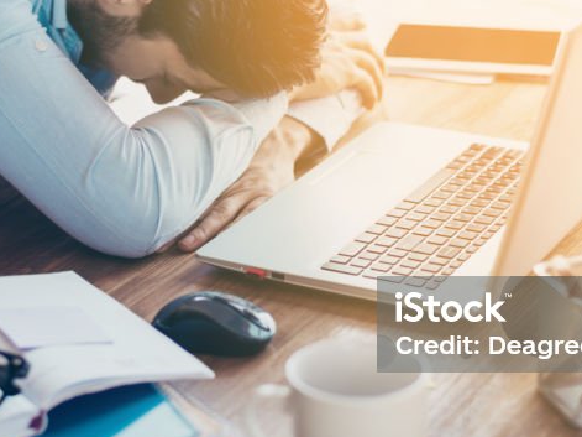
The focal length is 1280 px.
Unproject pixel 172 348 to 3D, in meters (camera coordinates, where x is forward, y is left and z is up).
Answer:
(1.04, 0.10, -0.11)

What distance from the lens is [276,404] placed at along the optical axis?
986 mm

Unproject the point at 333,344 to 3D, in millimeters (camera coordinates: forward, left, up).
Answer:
(870, -28, -85)

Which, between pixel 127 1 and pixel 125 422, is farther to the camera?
pixel 127 1

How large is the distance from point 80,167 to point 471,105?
581mm

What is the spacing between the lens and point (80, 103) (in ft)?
4.04

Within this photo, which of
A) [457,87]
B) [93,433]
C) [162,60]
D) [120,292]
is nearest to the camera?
[93,433]

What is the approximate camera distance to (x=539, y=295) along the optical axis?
1.04m

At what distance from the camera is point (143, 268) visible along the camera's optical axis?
1229 mm

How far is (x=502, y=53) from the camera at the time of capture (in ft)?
5.68

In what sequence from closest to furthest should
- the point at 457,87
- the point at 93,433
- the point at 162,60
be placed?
the point at 93,433, the point at 162,60, the point at 457,87

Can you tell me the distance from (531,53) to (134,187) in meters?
0.73

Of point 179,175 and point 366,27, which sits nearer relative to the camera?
point 179,175

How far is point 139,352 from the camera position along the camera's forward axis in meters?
1.01

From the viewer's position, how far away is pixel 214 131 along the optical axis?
52.2 inches

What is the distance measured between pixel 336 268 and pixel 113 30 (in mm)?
405

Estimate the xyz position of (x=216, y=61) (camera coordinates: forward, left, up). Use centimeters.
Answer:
(137, 8, 17)

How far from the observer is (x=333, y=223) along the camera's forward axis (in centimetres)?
128

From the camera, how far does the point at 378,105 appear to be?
5.15ft

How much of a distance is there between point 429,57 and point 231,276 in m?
0.64

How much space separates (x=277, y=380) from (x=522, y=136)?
60 cm

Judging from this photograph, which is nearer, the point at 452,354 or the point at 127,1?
the point at 452,354

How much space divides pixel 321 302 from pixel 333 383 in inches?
11.9
